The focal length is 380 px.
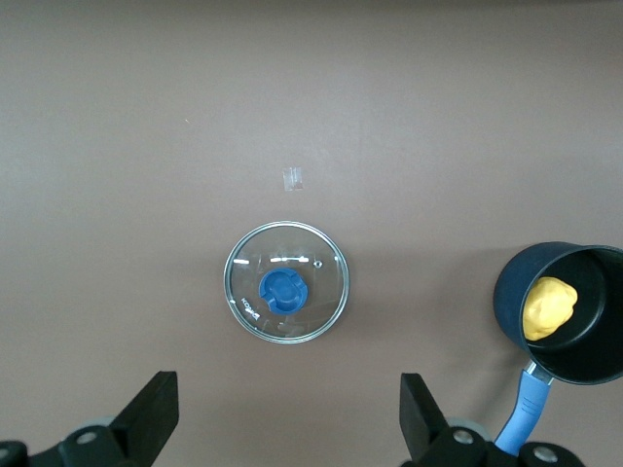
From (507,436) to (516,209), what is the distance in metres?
0.286

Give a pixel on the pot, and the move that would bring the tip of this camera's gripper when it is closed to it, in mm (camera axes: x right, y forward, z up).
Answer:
(513, 293), offset (258, 303, -7)

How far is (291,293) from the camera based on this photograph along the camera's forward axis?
0.471 metres

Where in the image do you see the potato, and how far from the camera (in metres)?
[550, 307], 0.472 metres

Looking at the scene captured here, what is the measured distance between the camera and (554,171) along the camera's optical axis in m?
0.502

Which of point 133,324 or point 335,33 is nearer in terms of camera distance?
point 335,33

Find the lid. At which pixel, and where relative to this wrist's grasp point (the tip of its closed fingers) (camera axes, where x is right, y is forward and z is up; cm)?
[287, 295], offset (-2.3, 30.7, -1.0)

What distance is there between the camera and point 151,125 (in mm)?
502

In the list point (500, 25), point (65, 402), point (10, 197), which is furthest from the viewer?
point (65, 402)

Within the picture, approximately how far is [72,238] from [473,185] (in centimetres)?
55.6

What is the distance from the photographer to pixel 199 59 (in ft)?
1.611

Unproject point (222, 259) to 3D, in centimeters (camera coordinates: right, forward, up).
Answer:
(-12.7, 52.2, -3.0)

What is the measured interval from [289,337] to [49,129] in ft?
1.417

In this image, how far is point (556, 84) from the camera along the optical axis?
48.9 cm

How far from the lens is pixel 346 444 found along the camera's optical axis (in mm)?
552

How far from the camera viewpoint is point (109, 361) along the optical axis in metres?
0.542

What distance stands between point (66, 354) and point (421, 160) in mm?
572

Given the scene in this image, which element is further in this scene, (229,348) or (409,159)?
(229,348)

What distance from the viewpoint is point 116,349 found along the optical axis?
540 millimetres

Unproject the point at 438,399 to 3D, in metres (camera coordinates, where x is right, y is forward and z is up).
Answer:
(0.179, 0.542, -0.234)
